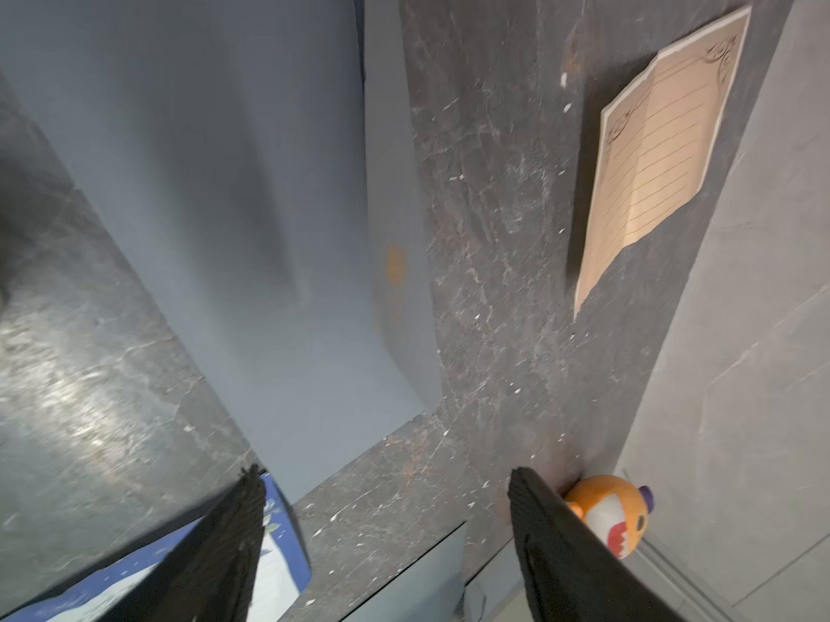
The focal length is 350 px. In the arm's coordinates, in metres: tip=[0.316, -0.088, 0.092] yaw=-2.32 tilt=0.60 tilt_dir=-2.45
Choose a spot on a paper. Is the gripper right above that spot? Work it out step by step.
Paper: at (660, 124)
Where the gripper would land: (287, 342)
Gap right in the image ≈ 0.272 m
Gap up in the image ≈ 0.064 m
Image right, in the arm's axes = (cos(yaw), sin(yaw)) = (cos(-2.32), sin(-2.32)) = (-0.681, -0.732)
Image up, in the arm's axes = (-sin(yaw), cos(yaw)) = (0.732, -0.681)
Move = gap right · image right + gap up · image up = 0.272 · (-0.681, -0.732) + 0.064 · (0.732, -0.681) = (-0.138, -0.243) m
New position = tip + move = (0.316, -0.088) + (-0.138, -0.243) = (0.178, -0.331) m
Length of the move = √((-0.138)² + (-0.243)²) = 0.279 m
Lined up (within 0.02 m)? 0.279 ≥ 0.02, so no
